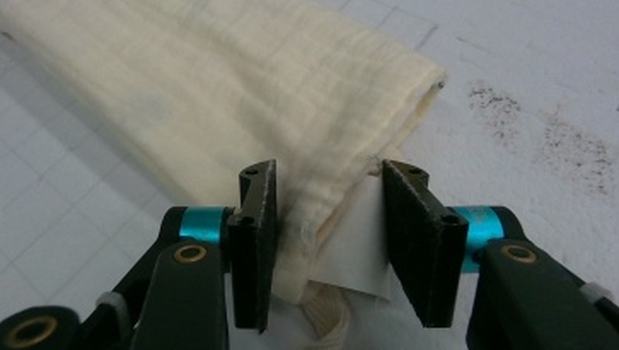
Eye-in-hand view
> From this vantage point, how far off is the white label located at column 352, row 248?
a: 4 inches
b: 6 inches
c: 2 inches
a
> I need the actual distance from the surface at column 24, row 233 to the white label located at column 352, row 248, not the on-screen one.
a: 6 inches
b: 4 inches
b
> The surface at column 415, row 40 closer than the surface at column 24, row 233?
a: No
b: Yes
a
> What distance separates the surface at column 283, row 198 from the camera?
a: 2 inches
b: 3 inches
c: 1 inch
d: 4 inches
d
> Depth estimate for the surface at column 387, row 55, please.
a: 9 inches
b: 5 inches
b
> Compute the norm of the vector from the surface at column 526, row 154 to the surface at column 387, row 55.
a: 2 inches
b: 8 inches
c: 1 inch
d: 4 inches
a
> Can you tell how far the surface at column 526, row 154 is from the camera?
a: 22 inches
b: 14 inches
c: 8 inches
d: 5 inches
d
> What is the direct line distance between the surface at column 415, row 40 and the surface at column 283, row 198?
a: 4 inches
b: 6 inches
c: 1 inch
d: 2 inches
a
